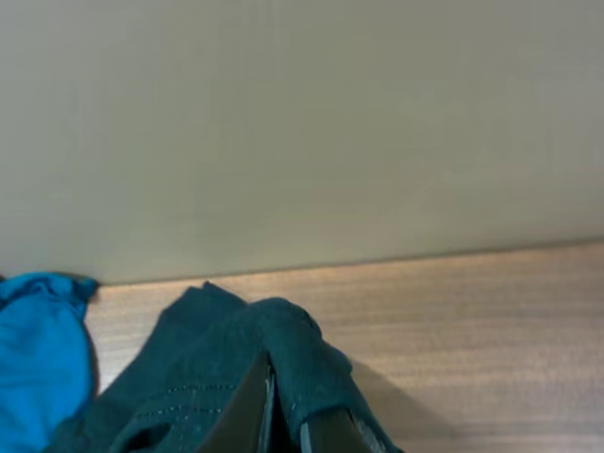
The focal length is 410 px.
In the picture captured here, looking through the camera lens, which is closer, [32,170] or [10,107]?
[10,107]

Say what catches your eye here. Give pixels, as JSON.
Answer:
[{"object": "fabric", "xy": [215, 366]}]

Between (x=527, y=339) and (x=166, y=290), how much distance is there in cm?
47.6

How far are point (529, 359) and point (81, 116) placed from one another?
0.538 meters

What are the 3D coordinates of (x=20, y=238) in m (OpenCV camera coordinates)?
(-0.369, 0.016, 0.521)

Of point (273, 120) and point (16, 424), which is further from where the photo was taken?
point (16, 424)

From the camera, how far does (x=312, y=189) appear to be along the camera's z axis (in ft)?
1.538

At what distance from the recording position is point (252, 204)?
48.6 centimetres

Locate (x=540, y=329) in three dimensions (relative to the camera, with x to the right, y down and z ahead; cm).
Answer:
(28.0, 12.1, 48.5)

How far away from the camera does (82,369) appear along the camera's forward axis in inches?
19.94

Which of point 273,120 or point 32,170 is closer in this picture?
point 273,120

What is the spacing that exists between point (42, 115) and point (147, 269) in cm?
26.4

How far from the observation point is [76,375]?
1.641 feet

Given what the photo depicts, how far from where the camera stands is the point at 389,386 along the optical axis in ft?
1.506

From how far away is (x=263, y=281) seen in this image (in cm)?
58.2

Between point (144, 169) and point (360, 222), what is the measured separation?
0.263 m

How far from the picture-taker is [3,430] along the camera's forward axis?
454mm

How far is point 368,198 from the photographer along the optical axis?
19.00 inches
